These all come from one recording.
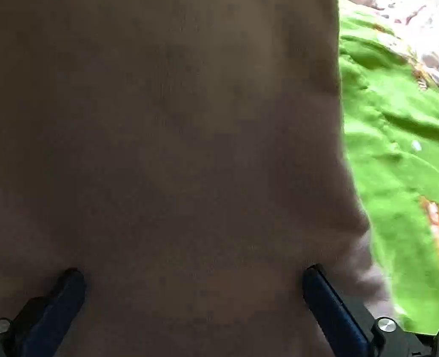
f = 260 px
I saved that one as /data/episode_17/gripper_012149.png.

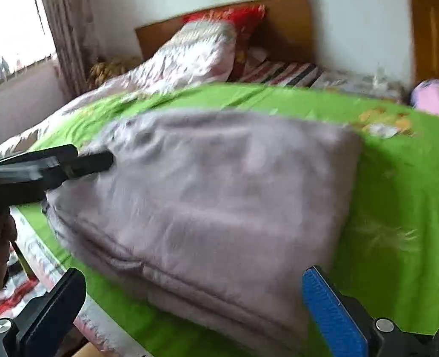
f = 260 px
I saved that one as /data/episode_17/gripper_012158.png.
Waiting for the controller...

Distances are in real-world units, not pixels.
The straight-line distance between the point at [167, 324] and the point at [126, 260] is 5.7 cm.
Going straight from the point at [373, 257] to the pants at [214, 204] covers 14.1 cm.
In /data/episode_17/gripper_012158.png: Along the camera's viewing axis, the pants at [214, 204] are 19.7 cm out.
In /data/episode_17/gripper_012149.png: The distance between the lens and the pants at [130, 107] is 8.6 cm.
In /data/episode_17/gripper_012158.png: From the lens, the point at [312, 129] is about 27.0 cm away.
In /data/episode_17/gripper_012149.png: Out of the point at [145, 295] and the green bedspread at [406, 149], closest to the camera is the point at [145, 295].
